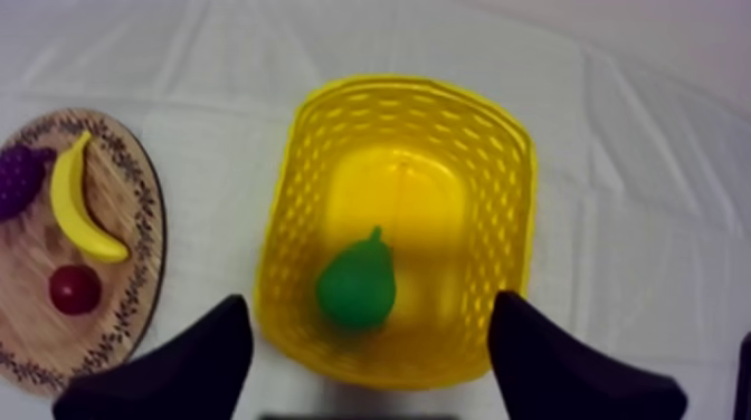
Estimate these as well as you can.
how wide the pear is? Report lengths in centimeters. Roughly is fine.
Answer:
7 centimetres
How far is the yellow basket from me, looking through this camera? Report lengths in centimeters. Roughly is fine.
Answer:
30 centimetres
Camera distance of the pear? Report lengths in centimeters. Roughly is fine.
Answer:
32 centimetres
